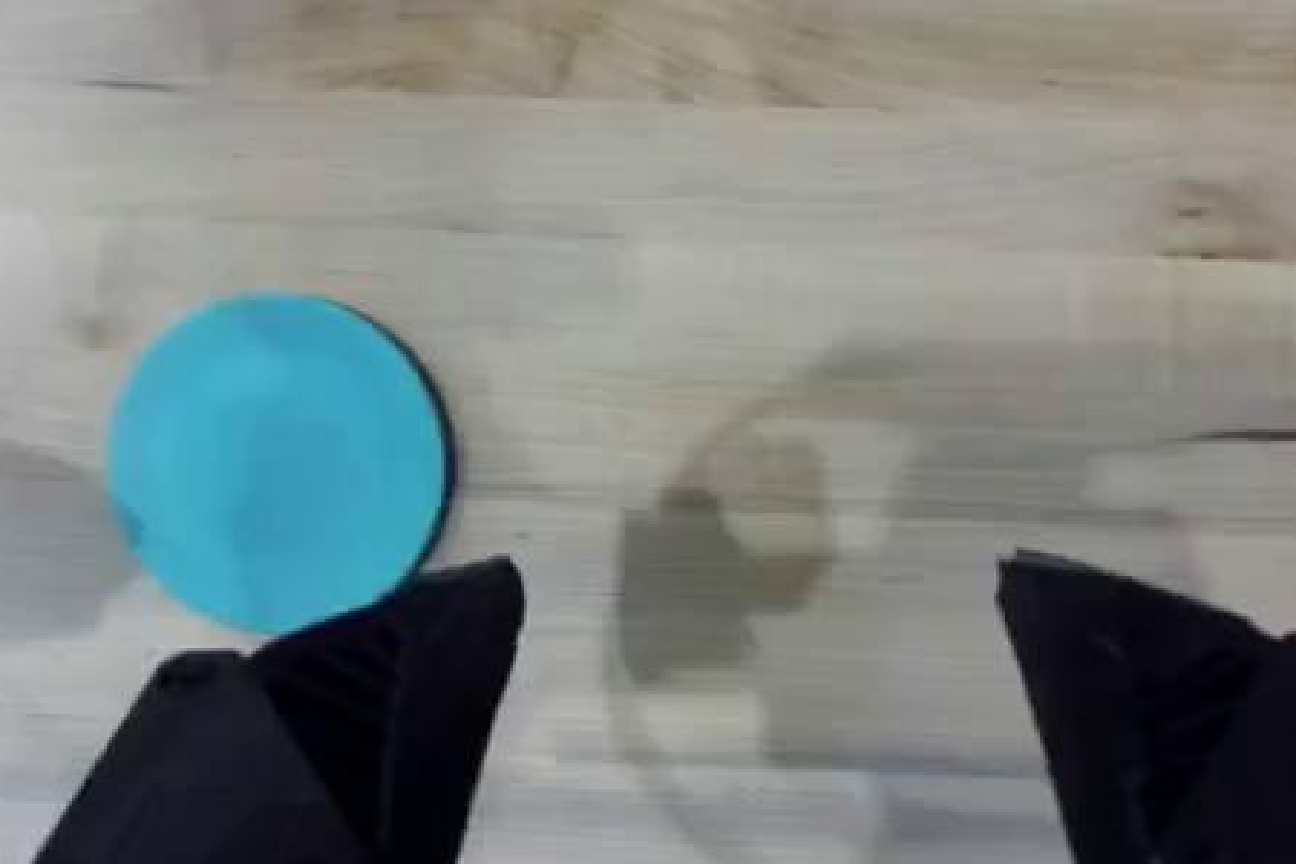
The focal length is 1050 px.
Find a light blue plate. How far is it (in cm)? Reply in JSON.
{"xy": [283, 433], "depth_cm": 35.9}
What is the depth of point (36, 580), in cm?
36.9
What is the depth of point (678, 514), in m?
0.36
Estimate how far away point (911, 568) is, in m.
0.36
